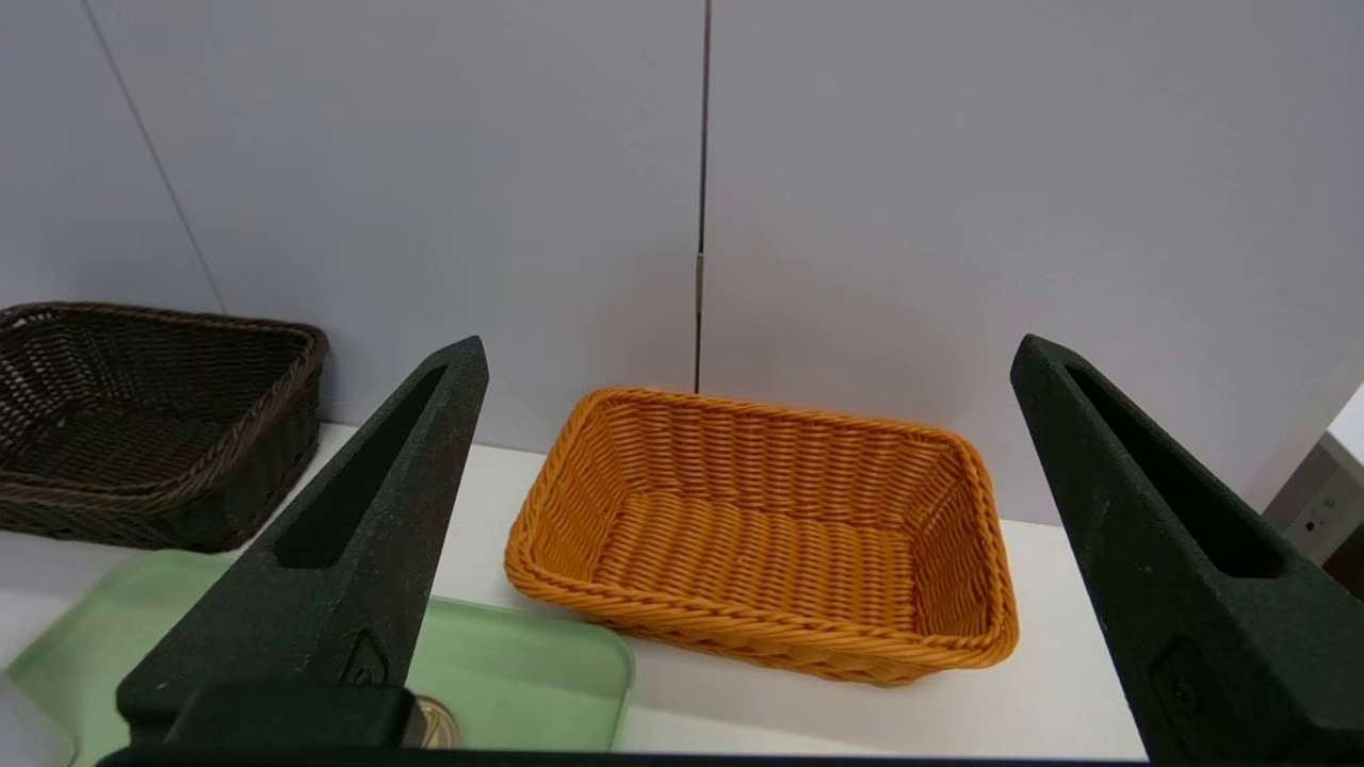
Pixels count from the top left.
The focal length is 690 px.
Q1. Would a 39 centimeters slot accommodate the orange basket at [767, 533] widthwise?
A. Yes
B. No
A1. A

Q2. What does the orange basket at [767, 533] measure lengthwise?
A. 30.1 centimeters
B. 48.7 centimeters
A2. A

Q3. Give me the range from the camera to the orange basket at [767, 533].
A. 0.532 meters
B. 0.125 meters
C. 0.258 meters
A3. A

